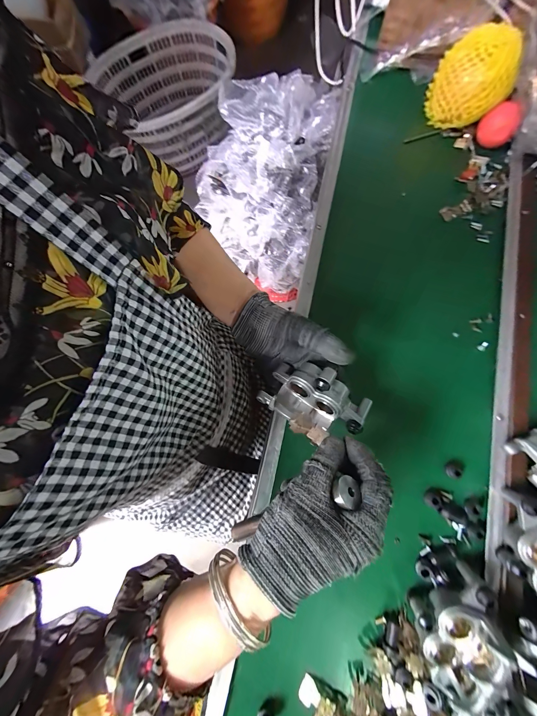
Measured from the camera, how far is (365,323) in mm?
375

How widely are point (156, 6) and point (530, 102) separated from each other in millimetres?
1655

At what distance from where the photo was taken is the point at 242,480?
0.452 meters

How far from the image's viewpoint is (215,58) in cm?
117.6

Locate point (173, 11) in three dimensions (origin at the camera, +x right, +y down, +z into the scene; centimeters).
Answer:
(-41.0, -150.3, 111.1)

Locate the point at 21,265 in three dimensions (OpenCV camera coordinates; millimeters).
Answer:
(-133, -50, 138)

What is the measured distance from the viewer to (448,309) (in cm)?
35.3

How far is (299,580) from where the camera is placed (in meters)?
0.162

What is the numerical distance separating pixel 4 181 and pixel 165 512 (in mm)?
417

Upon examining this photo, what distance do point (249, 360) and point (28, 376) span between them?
0.317 m

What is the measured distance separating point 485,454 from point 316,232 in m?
0.366

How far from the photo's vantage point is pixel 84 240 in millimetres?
159

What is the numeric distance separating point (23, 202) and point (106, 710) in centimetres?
29.9

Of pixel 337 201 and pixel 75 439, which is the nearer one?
pixel 75 439

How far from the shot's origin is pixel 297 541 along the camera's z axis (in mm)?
169

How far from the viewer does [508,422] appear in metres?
0.316

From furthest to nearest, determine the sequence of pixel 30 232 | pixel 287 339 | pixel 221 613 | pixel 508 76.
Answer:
pixel 508 76 → pixel 287 339 → pixel 221 613 → pixel 30 232

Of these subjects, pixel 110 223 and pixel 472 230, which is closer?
pixel 110 223

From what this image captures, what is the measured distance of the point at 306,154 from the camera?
2.024 feet

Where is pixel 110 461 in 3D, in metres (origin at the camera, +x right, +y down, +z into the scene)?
(-0.114, 0.074, 0.184)

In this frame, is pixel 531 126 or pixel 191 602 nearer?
pixel 191 602

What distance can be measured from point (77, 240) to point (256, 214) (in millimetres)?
600

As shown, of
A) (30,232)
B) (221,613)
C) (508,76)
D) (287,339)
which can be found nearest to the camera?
(30,232)
